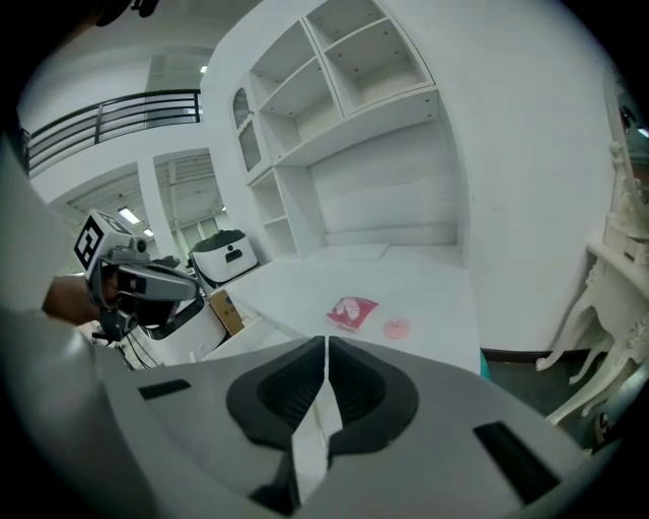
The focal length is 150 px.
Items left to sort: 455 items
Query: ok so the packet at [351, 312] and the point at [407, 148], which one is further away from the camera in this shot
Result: point at [407, 148]
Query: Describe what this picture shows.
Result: A wide-angle view over a gripper shows a white desk with shelves above it, a pink packet and a pale pink round item on the desktop, and another hand-held device at the left.
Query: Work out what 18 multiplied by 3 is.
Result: 18 multiplied by 3 is 54.
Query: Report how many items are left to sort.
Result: 455 items
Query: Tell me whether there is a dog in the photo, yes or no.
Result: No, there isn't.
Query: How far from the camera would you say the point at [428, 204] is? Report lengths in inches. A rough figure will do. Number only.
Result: 21
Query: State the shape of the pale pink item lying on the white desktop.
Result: It is roughly round.
